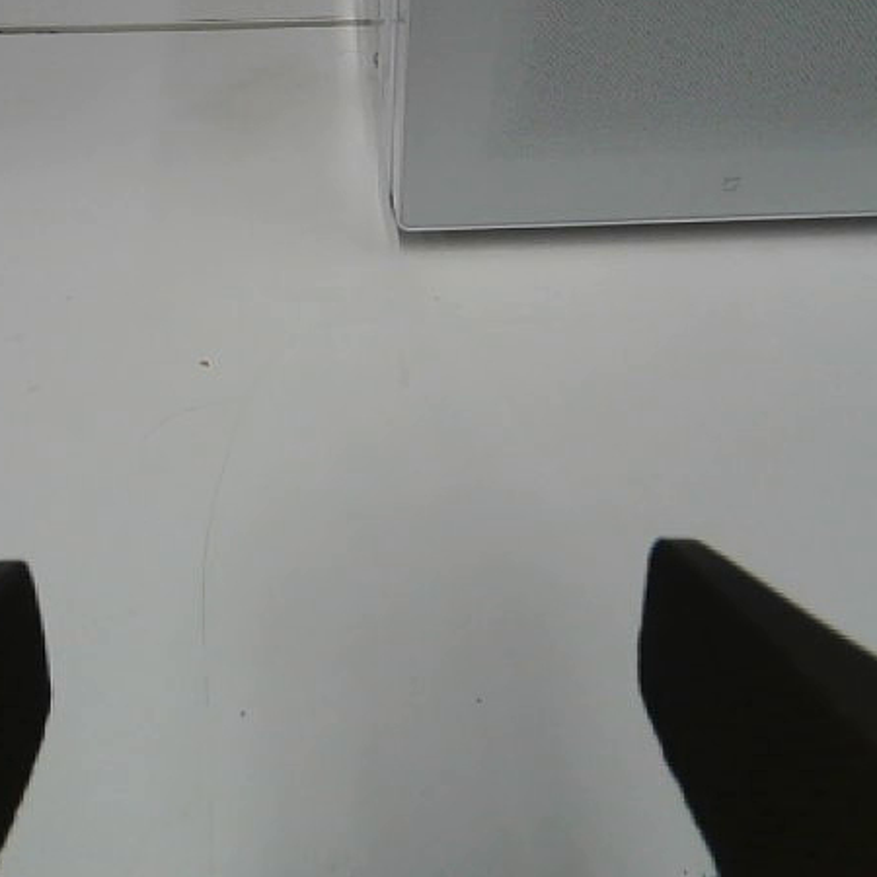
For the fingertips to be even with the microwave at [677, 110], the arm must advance 39 centimeters.
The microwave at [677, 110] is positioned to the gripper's right.
